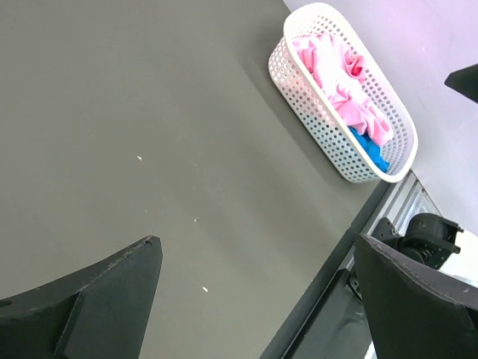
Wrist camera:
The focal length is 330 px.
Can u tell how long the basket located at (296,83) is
About 351 mm
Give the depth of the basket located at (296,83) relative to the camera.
About 577 mm
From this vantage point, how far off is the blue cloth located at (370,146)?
About 632 mm
